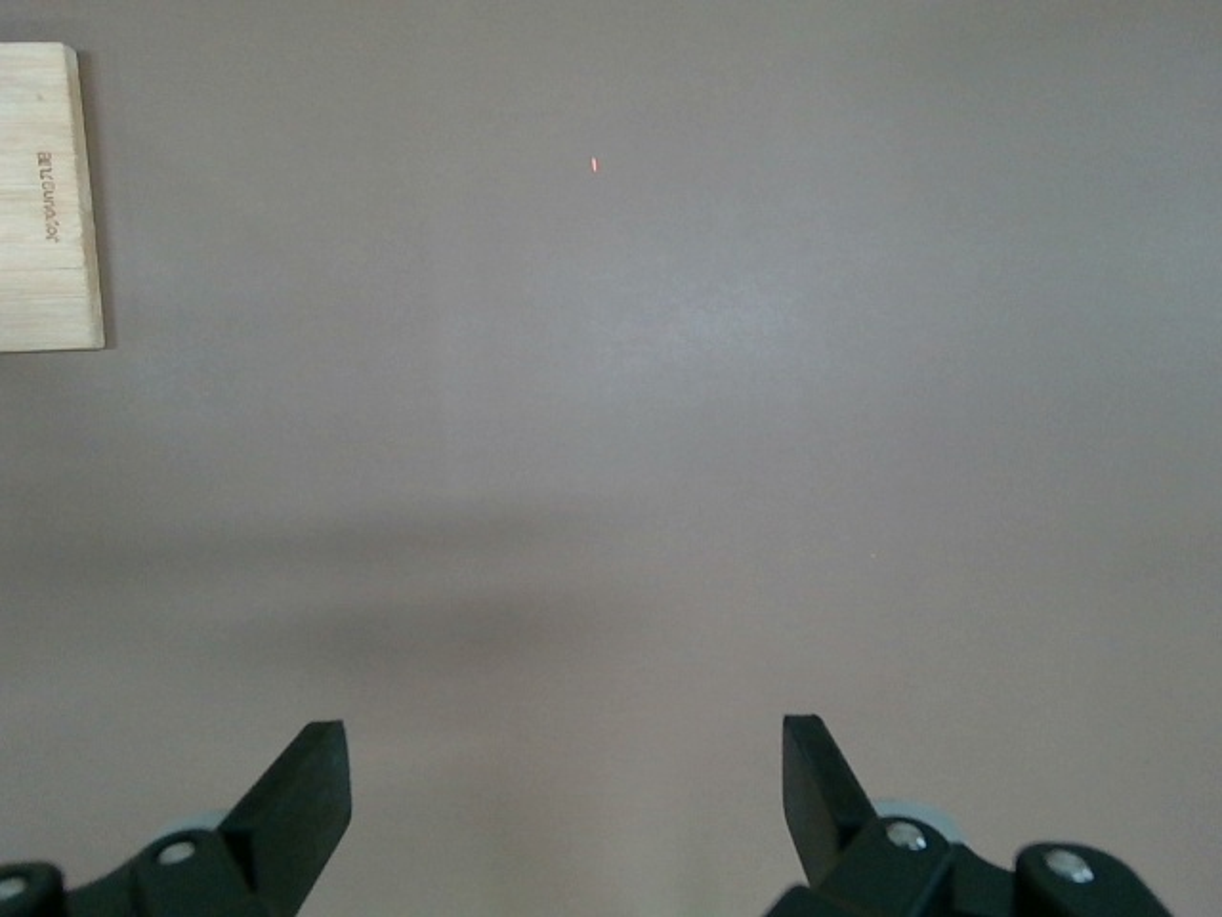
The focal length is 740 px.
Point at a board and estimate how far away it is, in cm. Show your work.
Location: (48, 249)
Endpoints: (52, 44), (52, 348)
Size in pixels = 348 - 44 = 304 px
Physical size ≈ 23.5 cm
Depth = focal length · physical size / size in pixels = 740 · 23.5 / 304 = 57.2 cm
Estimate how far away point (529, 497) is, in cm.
63.4
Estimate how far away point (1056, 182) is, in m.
0.623
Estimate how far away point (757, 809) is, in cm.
66.5
